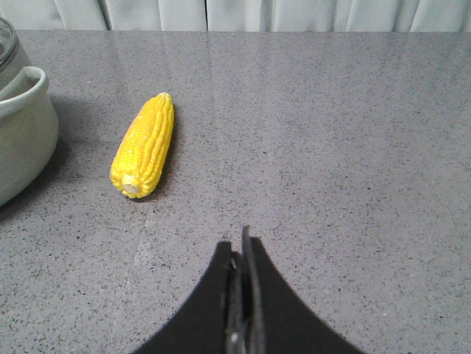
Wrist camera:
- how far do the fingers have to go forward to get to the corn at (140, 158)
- 25.9 centimetres
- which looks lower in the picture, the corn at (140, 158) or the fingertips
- the fingertips
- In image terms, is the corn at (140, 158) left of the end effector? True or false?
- true
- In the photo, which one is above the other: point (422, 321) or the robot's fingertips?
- the robot's fingertips
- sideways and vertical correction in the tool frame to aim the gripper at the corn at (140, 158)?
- 10.2 centimetres to the left, 5.3 centimetres down
